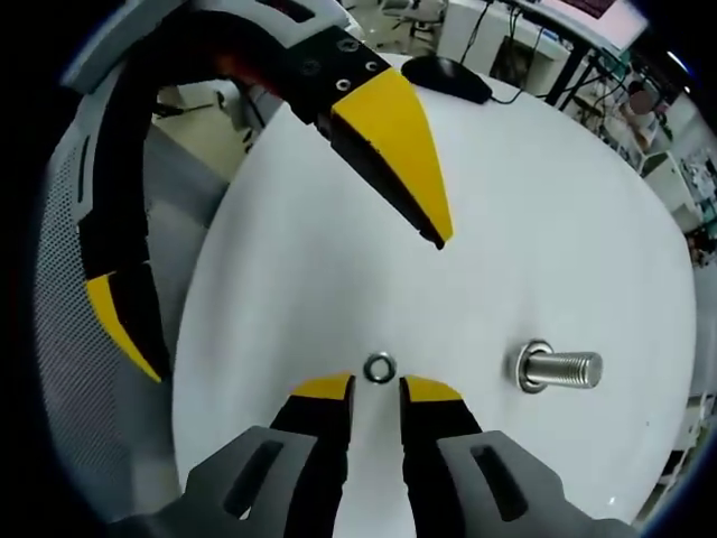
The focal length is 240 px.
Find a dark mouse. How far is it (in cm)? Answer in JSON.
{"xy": [444, 75], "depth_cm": 18.9}
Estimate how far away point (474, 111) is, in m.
0.20
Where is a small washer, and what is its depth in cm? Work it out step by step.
Position in the image: (376, 358)
Edges: (363, 368), (396, 368)
Span in the image = 396 − 363 = 33 px
Actual span ≈ 1.9 cm
Distance = focal length × actual span ÷ span in the image = 240 × 1.9 ÷ 33 = 13.8 cm
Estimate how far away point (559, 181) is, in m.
0.18
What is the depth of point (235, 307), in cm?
13.9
